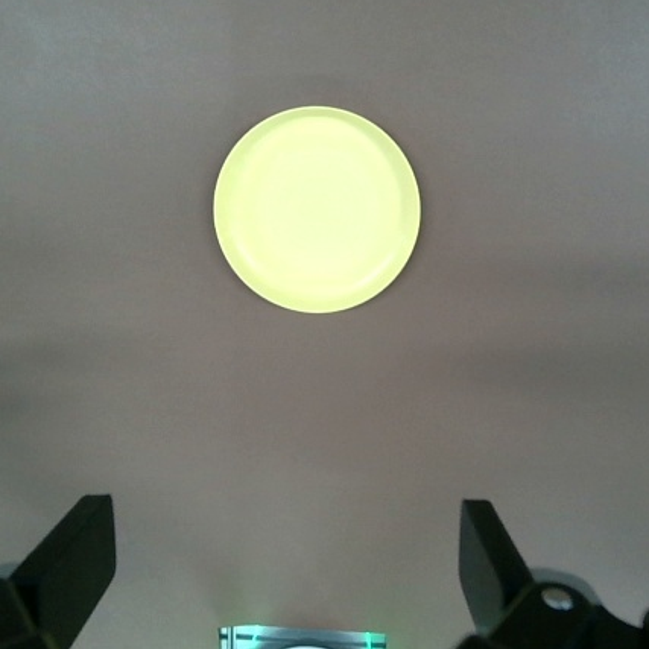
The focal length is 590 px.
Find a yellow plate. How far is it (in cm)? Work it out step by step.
Pixel: (316, 198)
Edge pixels: (215, 209), (420, 209)
Apparent size = 420 − 215 = 205 px
Real size ≈ 18.3 cm
Distance from the camera = focal length × real size / apparent size = 590 × 18.3 / 205 = 52.7 cm
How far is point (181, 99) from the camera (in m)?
0.513
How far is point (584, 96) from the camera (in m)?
0.504
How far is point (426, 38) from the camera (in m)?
0.495
